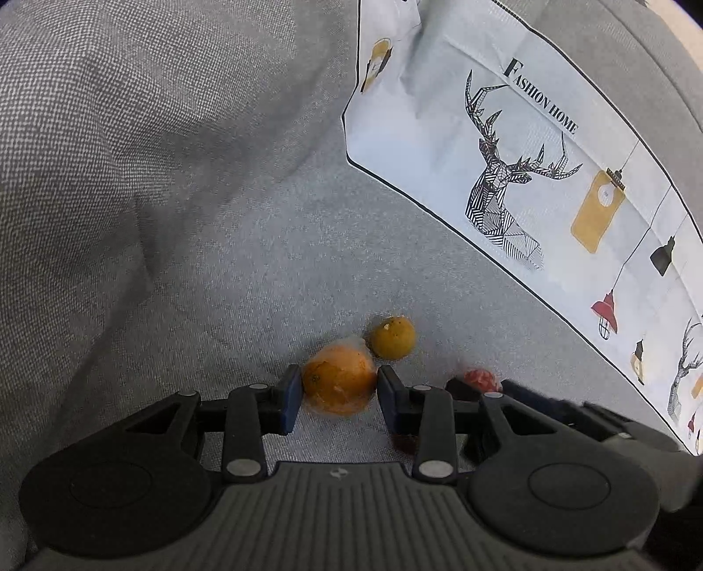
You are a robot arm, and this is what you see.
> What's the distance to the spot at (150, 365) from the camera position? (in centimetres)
14.4cm
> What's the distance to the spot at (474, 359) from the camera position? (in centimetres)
23.9cm
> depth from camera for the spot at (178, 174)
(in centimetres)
11.2cm
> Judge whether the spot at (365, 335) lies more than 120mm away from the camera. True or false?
true
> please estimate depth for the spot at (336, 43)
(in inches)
6.5in
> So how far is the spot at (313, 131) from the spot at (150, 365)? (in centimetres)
18.9cm
